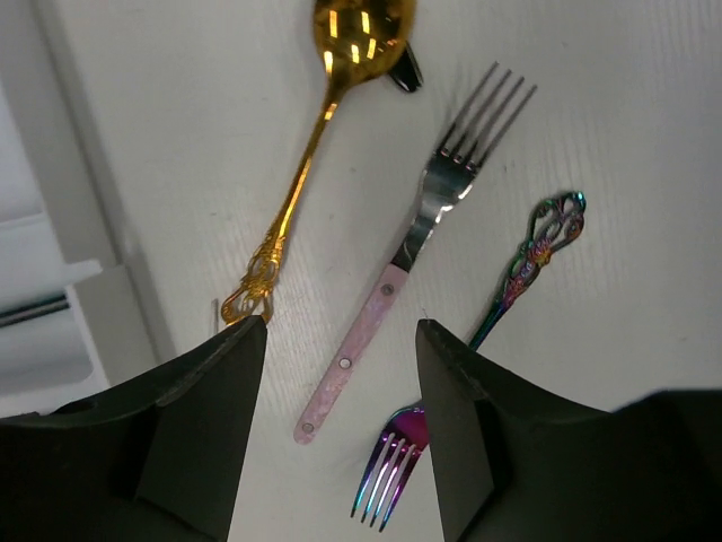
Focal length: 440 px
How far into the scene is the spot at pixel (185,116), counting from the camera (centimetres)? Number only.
21.3
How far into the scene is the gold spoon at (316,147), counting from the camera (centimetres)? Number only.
20.9
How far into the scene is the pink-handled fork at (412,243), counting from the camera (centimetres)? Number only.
21.8
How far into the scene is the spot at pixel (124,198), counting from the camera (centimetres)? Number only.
22.4
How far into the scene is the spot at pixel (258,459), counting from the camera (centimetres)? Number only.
25.8
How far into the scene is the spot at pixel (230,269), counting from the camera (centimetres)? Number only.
23.0
